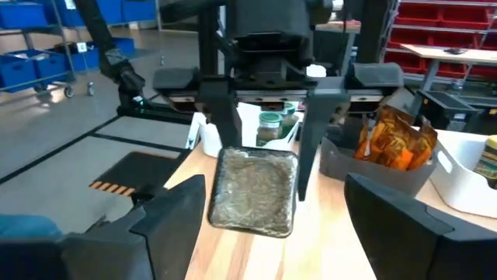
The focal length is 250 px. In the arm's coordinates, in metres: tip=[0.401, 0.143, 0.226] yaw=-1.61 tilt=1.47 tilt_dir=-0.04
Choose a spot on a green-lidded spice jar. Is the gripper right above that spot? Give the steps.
Green-lidded spice jar: at (269, 119)
Going straight down, the gripper lands at: (272, 203)
Gap right in the image ≈ 0.026 m
Gap up in the image ≈ 0.355 m
Image right, in the arm's axes = (cos(yaw), sin(yaw)) = (cos(-1.61), sin(-1.61)) = (-0.039, -0.999)
Image up, in the arm's axes = (-sin(yaw), cos(yaw)) = (0.999, -0.039)
Move = gap right × image right + gap up × image up = 0.026 × (-0.039, -0.999) + 0.355 × (0.999, -0.039) = (0.354, -0.040) m
New position = tip + move = (0.401, 0.143) + (0.354, -0.040) = (0.755, 0.103) m
Distance to move = √(0.354² + (-0.040)²) = 0.356 m
Lined up (within 0.02 m)? 0.356 ≥ 0.02, so no
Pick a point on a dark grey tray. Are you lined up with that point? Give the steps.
Dark grey tray: at (338, 164)
Going straight down, the gripper lands at: (272, 203)
Gap right in the image ≈ 0.158 m
Gap up in the image ≈ 0.317 m
Image right, in the arm's axes = (cos(yaw), sin(yaw)) = (cos(-1.61), sin(-1.61)) = (-0.039, -0.999)
Image up, in the arm's axes = (-sin(yaw), cos(yaw)) = (0.999, -0.039)
Move = gap right × image right + gap up × image up = 0.158 × (-0.039, -0.999) + 0.317 × (0.999, -0.039) = (0.311, -0.170) m
New position = tip + move = (0.401, 0.143) + (0.311, -0.170) = (0.712, -0.027) m
Distance to move = √(0.311² + (-0.170)²) = 0.354 m
Lined up (within 0.02 m)? 0.354 ≥ 0.02, so no
